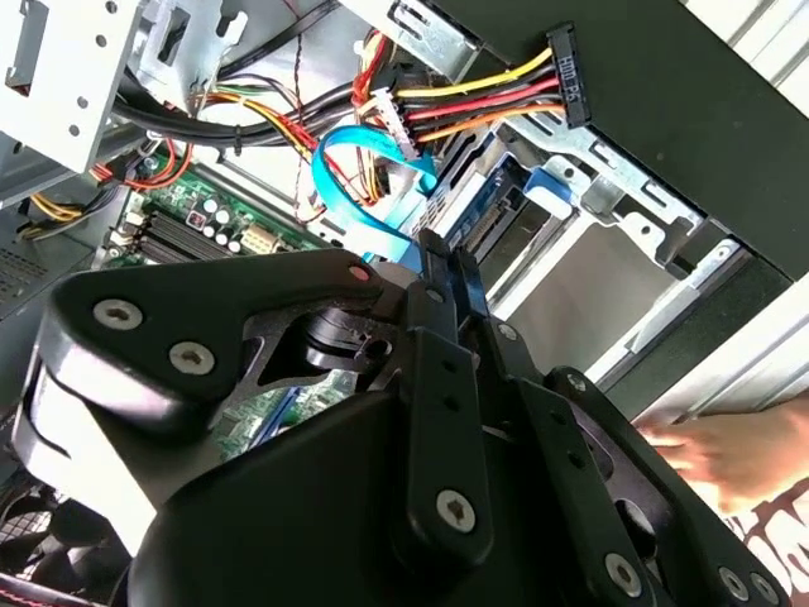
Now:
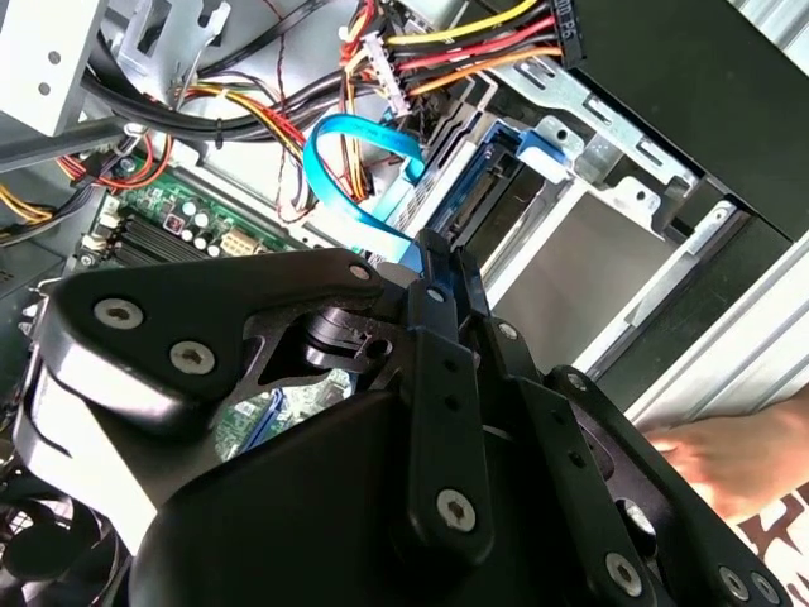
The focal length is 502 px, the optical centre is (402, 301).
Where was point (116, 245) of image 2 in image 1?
[142, 240]
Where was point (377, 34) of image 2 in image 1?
[387, 90]
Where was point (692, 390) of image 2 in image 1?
[701, 383]
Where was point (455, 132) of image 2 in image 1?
[468, 148]
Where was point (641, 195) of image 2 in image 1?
[646, 229]
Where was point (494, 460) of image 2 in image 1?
on the gripper
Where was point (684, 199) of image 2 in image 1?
[688, 237]
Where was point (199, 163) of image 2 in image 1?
[219, 160]
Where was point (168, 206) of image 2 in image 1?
[190, 203]
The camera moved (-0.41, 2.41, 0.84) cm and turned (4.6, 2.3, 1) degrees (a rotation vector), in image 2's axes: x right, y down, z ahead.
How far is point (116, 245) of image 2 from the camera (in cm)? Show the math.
Match in image 1: (142, 240)
Lens distortion: small
Corrected for the turn = (142, 240) rotated by (-4.6, -2.3, -1) degrees = (117, 284)
Disparity in y = 284 − 245 = 39 px
Pixels from centre = 284 − 301 = -17 px
Depth = (focal length × move down − pixels from centre × move ahead) ÷ disparity = (502 × 2.41 − (-17) × 0.84) ÷ 39 = (1209.82 − (-14.28)) ÷ 39 = 1224.1 ÷ 39 = 31.4 cm
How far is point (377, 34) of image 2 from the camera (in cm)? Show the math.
Match in image 1: (387, 90)
Lens distortion: small
Corrected for the turn = (387, 90) rotated by (-4.6, -2.3, -1) degrees = (364, 136)
Disparity in y = 136 − 34 = 102 px
Pixels from centre = 136 − 301 = -165 px
Depth = (focal length × move down − pixels from centre × move ahead) ÷ disparity = (502 × 2.41 − (-165) × 0.84) ÷ 102 = (1209.82 − (-138.6)) ÷ 102 = 1348.42 ÷ 102 = 13.2 cm
